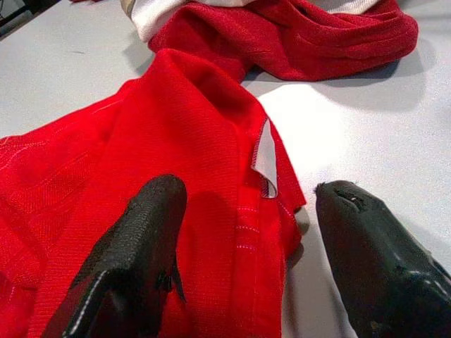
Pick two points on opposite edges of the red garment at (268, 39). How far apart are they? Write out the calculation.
Physical size ≈ 18.4 cm
Opposite edges: (149, 42), (416, 37)
Size in pixels = √((416 - 149)² + (42 - 37)²) = 267 px
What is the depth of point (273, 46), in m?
0.186
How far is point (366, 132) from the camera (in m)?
0.145
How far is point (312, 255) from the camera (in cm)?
11.4
